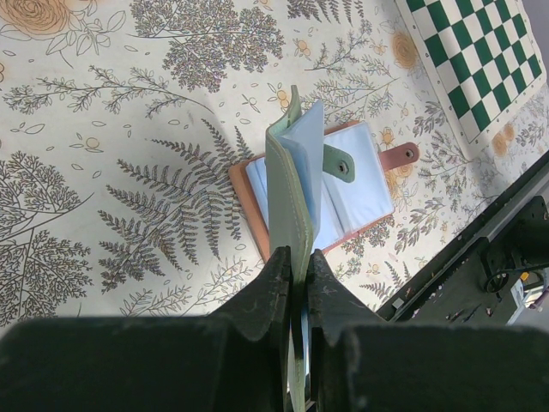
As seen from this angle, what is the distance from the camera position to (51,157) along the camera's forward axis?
0.804ft

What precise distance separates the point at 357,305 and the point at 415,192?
1.182 feet

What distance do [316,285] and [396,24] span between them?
43.0cm

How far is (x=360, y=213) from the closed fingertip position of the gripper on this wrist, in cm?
21.5

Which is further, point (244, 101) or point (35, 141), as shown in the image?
point (244, 101)

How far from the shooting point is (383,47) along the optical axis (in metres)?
0.41

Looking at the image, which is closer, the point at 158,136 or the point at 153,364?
the point at 153,364

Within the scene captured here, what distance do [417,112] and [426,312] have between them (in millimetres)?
235

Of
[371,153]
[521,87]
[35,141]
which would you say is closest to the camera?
[35,141]

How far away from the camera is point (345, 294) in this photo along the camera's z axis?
0.307ft

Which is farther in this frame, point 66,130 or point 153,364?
point 66,130

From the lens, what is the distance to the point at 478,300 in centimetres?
44.9

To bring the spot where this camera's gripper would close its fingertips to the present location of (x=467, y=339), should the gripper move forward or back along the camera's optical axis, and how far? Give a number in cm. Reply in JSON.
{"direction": "back", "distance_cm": 11.7}

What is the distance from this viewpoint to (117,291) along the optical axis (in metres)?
0.25

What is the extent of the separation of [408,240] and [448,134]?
16.2 cm

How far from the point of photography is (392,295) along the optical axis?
38.3cm

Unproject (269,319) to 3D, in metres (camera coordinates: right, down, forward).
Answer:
(-0.001, 0.024, 0.078)

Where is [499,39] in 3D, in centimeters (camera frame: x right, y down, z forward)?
(35.6, -26.2, 55.3)

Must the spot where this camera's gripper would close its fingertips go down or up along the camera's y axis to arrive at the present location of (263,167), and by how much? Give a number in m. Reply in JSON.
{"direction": "up", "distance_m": 0.052}

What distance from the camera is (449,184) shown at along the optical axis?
1.473 ft

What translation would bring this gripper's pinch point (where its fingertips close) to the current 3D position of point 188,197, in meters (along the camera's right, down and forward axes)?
(-0.074, -0.026, 0.137)

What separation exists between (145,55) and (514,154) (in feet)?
1.75

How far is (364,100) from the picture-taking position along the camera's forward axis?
389mm

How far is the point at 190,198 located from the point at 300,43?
0.19 metres

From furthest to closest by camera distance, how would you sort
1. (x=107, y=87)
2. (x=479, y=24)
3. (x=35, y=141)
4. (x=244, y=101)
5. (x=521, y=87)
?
(x=521, y=87), (x=479, y=24), (x=244, y=101), (x=107, y=87), (x=35, y=141)

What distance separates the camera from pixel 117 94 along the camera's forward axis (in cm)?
26.9

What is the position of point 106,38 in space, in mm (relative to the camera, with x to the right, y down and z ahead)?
(-118, -118, 269)
